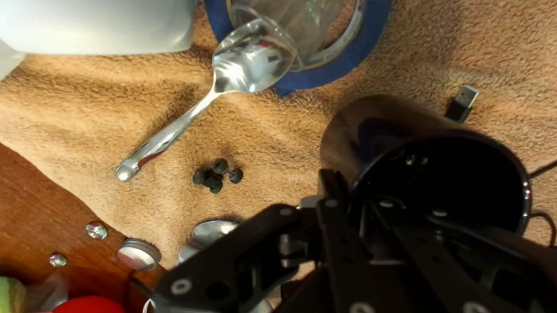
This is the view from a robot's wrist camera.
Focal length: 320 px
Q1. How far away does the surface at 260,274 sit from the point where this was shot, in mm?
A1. 106 mm.

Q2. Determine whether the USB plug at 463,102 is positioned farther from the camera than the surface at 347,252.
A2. Yes.

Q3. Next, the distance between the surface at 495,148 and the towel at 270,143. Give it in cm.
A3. Close to 16.0 cm.

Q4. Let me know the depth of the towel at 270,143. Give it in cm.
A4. Estimated at 26.2 cm.

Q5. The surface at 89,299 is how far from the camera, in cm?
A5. It's roughly 38.2 cm from the lens.

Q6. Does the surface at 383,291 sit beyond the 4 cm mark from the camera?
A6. Yes.

